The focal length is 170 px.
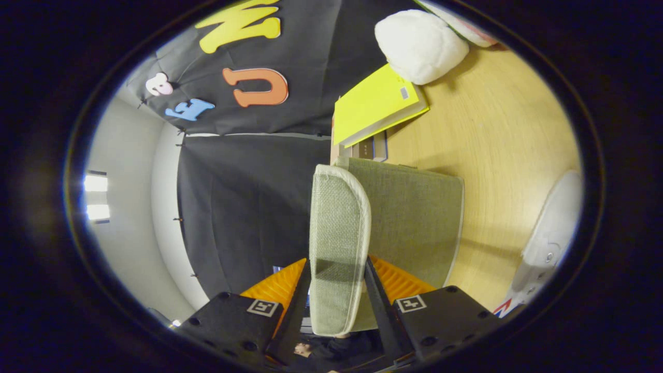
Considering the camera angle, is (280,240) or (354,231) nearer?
(354,231)

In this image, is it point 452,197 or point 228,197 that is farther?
point 228,197

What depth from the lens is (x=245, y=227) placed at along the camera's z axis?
3.045 ft

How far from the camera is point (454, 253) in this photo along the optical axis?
0.161 m

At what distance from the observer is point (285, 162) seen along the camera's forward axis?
36.11 inches

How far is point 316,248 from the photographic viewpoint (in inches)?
4.74

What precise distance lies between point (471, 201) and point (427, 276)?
118mm

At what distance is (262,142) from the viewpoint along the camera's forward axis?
0.889 m

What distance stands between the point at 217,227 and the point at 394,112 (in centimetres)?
119.7

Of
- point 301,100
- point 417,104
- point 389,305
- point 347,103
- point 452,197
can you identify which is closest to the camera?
point 389,305

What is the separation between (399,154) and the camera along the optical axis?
13.29 inches

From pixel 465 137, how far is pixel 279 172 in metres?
0.910

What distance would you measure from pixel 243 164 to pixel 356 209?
988 millimetres

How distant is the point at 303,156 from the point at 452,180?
85.1 cm

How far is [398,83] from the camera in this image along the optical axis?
0.764 feet

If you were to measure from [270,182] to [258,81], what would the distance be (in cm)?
64.4

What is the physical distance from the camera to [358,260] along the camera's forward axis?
118 mm

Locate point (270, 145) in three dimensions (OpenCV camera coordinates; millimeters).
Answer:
(-390, -307, 895)

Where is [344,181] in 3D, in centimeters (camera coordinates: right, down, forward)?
(0.5, -0.7, 11.5)

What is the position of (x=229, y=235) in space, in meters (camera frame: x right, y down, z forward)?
(-0.718, 0.343, 0.912)

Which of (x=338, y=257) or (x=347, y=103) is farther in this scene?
(x=347, y=103)

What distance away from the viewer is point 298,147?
0.910m

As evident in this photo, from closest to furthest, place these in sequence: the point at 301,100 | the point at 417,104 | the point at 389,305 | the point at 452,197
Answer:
the point at 389,305
the point at 452,197
the point at 417,104
the point at 301,100
